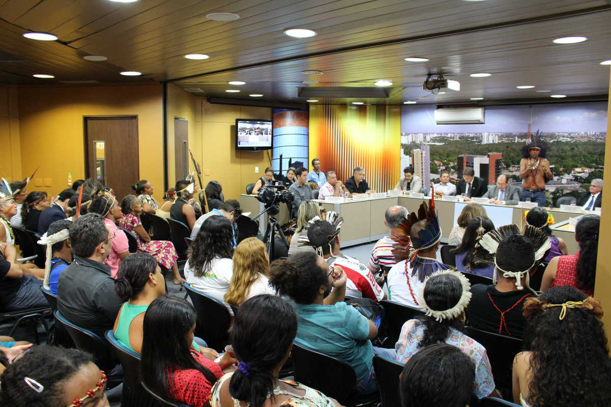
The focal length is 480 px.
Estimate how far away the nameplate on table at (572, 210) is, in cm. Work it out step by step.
Endpoints: (559, 208), (583, 211)
Actual size ≈ 34.6 cm
Size in pixels = sqrt((583 - 559)^2 + (211 - 208)^2) = 24 px
Distance = focal length * actual size / size in pixels = 480 * 34.6 / 24 = 692.0 cm
